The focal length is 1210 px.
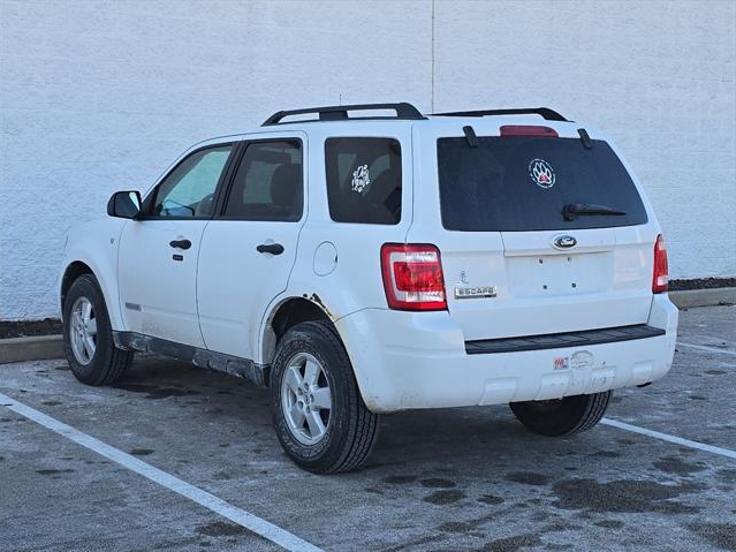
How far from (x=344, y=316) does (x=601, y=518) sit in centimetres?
153

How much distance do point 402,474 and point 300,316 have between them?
1003mm

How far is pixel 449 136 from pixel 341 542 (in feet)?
6.78

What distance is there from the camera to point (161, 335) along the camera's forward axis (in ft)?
25.0

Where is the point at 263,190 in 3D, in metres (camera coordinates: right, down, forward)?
(-0.60, -0.48, 6.90)

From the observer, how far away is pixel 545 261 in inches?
236

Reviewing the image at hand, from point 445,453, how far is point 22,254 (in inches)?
204

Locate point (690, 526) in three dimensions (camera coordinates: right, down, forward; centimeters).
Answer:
(144, 111, 541)

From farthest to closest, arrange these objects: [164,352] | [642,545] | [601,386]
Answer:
[164,352], [601,386], [642,545]

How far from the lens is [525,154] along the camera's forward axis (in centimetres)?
614

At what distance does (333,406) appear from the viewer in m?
6.00

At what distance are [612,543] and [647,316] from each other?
5.25ft

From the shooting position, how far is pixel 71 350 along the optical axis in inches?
341

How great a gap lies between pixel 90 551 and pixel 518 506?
1.98m

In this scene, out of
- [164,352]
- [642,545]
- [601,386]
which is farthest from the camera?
[164,352]

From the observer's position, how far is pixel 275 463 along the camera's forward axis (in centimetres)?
648

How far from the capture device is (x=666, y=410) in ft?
26.1

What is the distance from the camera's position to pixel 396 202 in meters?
5.91

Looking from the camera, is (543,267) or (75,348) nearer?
(543,267)

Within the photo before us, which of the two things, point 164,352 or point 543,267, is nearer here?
point 543,267

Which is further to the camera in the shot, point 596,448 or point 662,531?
point 596,448

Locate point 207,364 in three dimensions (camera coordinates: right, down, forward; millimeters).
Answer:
(-948, 525, 7187)

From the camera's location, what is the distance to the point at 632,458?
6680mm
